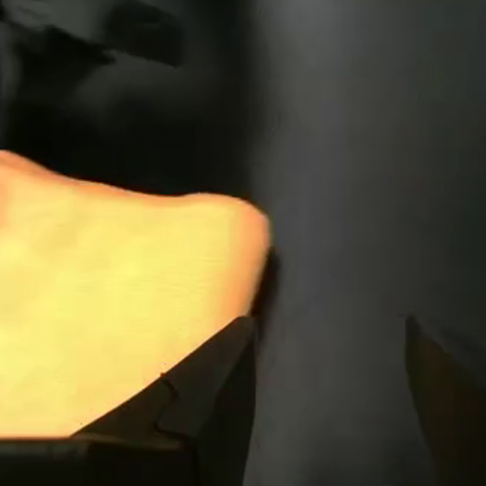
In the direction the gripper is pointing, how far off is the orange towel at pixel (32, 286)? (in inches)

3.9

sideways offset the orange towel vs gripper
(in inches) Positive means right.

-4.9

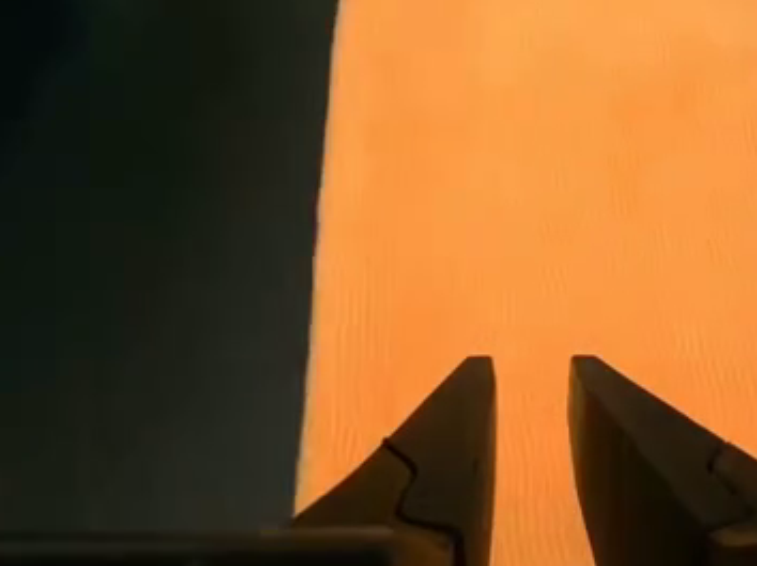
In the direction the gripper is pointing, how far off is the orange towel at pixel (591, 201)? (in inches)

3.5

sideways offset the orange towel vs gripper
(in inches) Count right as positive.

0.9

